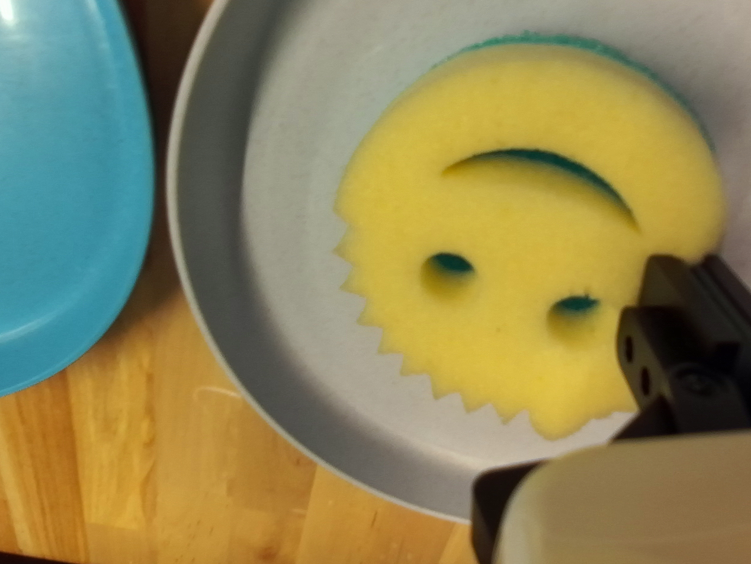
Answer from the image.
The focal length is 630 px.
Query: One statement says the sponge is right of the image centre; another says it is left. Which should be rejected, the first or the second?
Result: the second
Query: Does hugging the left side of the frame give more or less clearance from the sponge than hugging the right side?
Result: more
